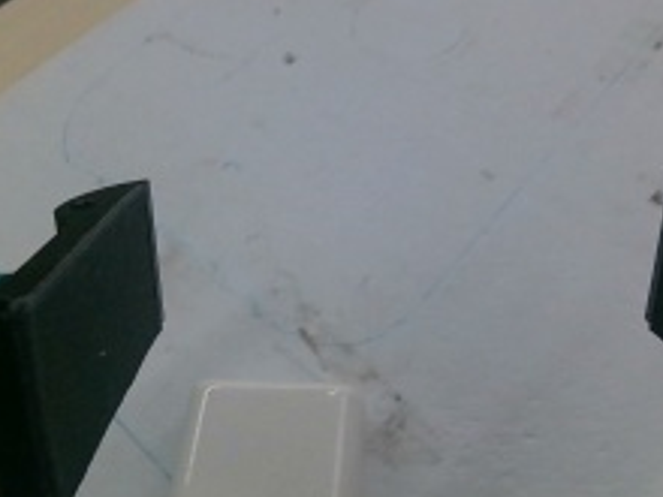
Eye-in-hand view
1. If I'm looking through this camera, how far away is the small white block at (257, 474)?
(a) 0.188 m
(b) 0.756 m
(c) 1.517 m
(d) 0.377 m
a
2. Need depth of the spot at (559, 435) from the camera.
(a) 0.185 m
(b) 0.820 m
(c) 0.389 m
a
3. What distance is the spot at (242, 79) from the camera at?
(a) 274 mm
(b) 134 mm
a
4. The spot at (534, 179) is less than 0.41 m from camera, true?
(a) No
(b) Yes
b
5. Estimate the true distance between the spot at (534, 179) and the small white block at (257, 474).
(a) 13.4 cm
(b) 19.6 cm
a
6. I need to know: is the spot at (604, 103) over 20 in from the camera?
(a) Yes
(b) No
b
